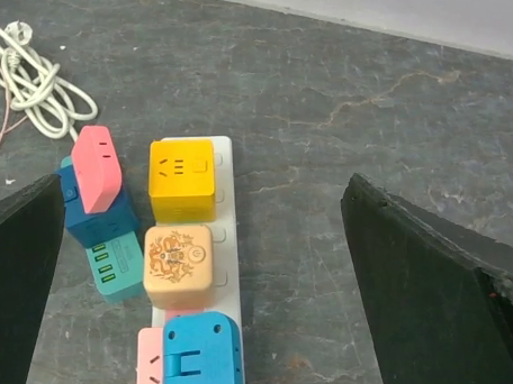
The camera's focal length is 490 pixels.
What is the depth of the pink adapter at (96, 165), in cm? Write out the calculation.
Real size ≈ 7.1 cm
Edge pixels: (88, 125), (106, 209)
Apparent size = √((106 - 88)² + (209 - 125)²) = 86 px
Distance from the camera = focal length · real size / apparent size = 490 · 7.1 / 86 = 40.5 cm
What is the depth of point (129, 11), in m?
0.687
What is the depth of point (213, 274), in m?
0.388
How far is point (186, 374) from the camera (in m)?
0.329
